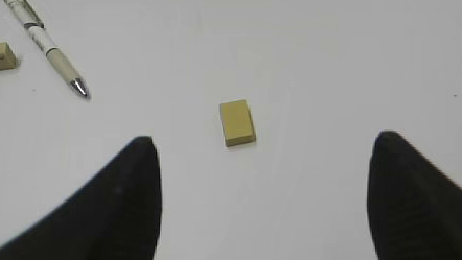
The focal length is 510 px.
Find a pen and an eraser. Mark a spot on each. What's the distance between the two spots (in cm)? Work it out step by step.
Pen: pixel (18, 5), depth ≈ 44.8 cm
Eraser: pixel (234, 113), depth ≈ 38.1 cm
Difference across the image ≈ 21.1 cm
Depth difference = 44.8 - 38.1 = 6.7 cm
Distance = sqrt(difference across the image^2 + depth difference^2) = sqrt(21.1^2 + 6.7^2) = 22.1 cm
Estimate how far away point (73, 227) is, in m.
0.08
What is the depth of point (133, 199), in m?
0.10
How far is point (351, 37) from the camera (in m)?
0.44
